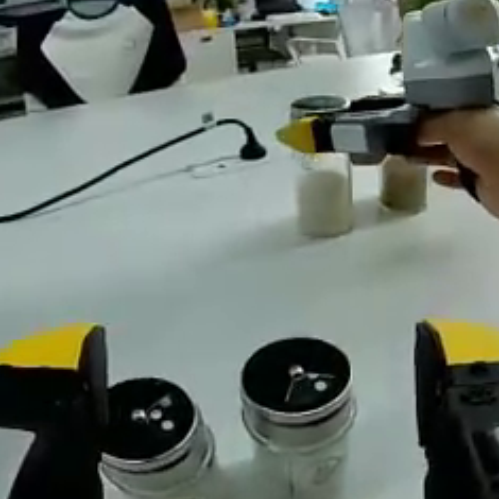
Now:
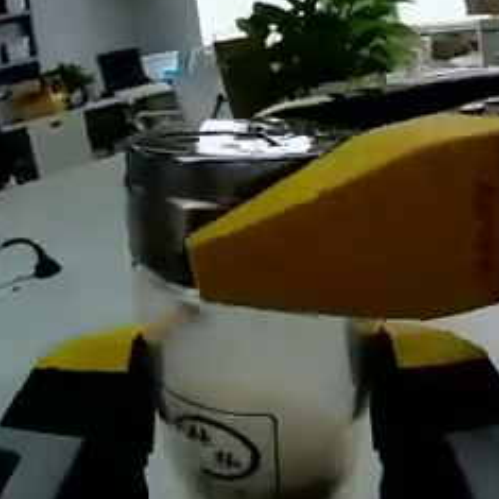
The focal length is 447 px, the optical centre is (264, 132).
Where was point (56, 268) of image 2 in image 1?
[262, 152]
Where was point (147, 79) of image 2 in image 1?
[299, 7]
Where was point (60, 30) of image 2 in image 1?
out of view
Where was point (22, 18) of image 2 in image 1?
out of view
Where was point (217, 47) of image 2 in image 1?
out of view
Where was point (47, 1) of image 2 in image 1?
out of view
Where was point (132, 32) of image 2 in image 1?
out of view
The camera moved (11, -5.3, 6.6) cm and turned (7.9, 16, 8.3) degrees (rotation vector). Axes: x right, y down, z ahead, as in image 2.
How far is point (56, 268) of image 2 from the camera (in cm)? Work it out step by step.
In image 1: (262, 152)
Lens distortion: too large to triangulate
Depth ≈ 51.6 cm
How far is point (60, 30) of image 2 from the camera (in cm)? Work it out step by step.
In image 1: out of view, so can't triangulate
Depth ≈ 470.7 cm
